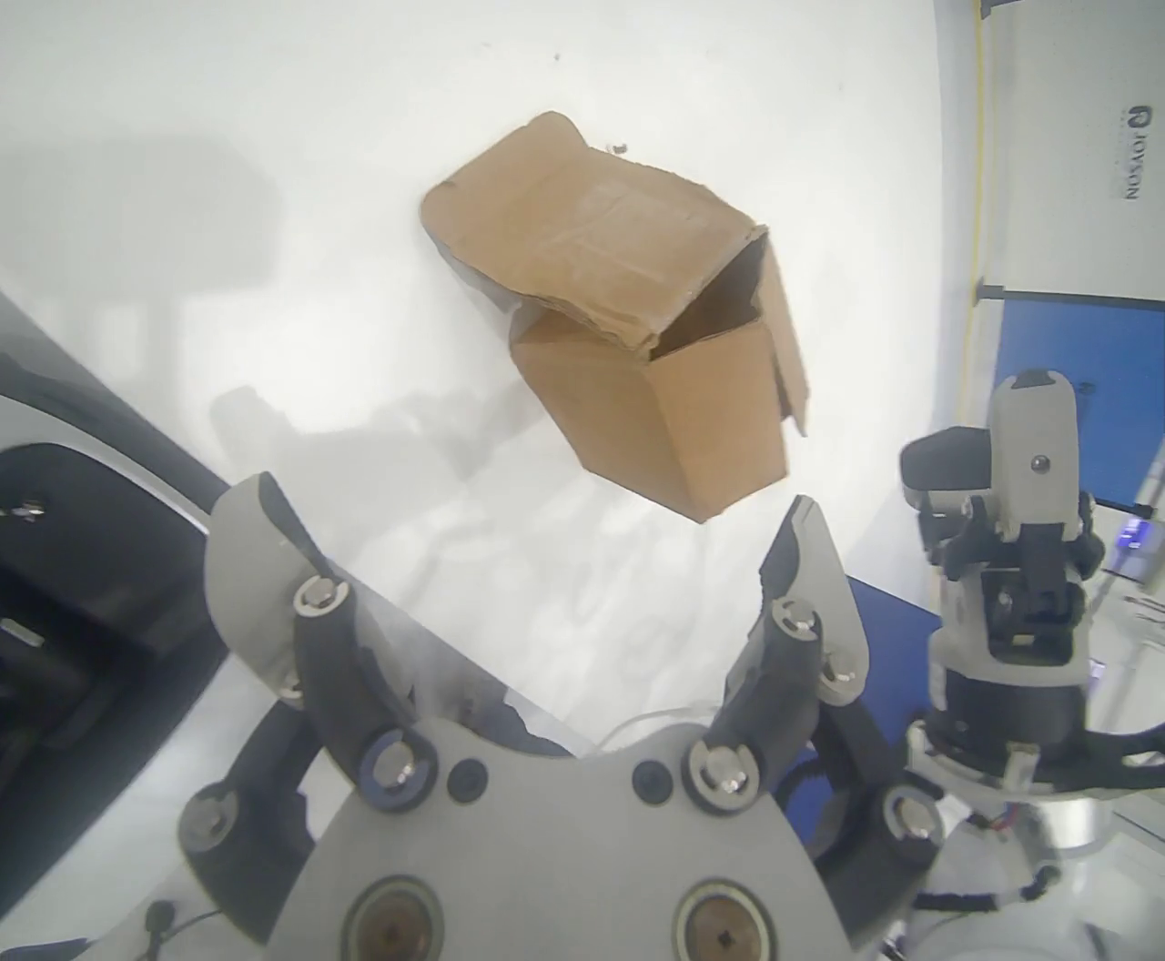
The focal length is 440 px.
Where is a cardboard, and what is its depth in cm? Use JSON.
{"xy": [693, 395], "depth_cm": 13.6}
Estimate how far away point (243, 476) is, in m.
0.147
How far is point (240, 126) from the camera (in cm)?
11.9
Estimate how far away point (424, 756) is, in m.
0.059
